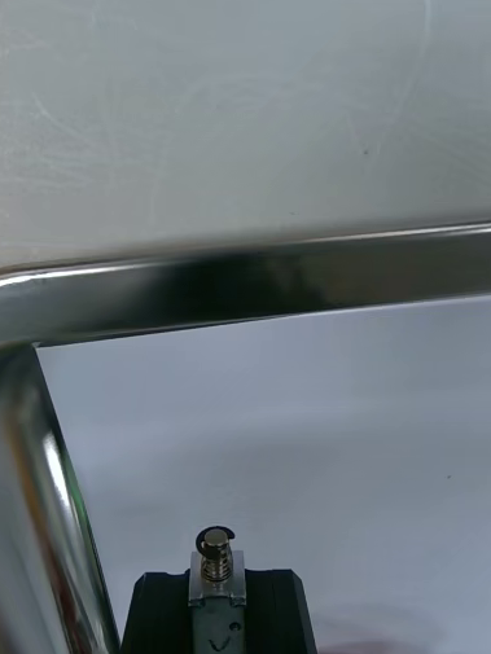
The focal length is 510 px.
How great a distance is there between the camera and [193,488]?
126 millimetres

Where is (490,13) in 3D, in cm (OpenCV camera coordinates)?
(4.6, -5.9, 10.0)

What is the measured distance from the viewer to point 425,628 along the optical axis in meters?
0.155

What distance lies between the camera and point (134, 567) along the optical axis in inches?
5.23

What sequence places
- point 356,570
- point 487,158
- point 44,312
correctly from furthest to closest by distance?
point 356,570 → point 487,158 → point 44,312

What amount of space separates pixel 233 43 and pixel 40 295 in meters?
0.059

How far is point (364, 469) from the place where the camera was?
0.427 feet

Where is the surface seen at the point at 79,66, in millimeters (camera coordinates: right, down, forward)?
(-31, -48, 95)

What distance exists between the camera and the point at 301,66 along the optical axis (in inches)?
3.90

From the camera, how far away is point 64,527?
0.399 feet

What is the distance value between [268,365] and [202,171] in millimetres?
44

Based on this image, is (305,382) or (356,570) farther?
(356,570)

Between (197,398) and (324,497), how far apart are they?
1.78 inches

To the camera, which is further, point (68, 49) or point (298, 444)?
point (298, 444)

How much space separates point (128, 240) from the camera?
10.7cm

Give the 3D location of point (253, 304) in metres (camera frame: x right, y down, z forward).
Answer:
(0.001, -0.004, 0.086)

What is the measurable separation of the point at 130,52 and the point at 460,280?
0.240 ft

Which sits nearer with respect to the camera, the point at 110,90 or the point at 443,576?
the point at 110,90

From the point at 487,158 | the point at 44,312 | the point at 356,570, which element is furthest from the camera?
the point at 356,570

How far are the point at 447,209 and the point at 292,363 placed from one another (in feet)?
0.154

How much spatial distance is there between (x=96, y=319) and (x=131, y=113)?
0.142 feet

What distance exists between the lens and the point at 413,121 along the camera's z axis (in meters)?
0.105

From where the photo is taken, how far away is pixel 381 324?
0.380 ft
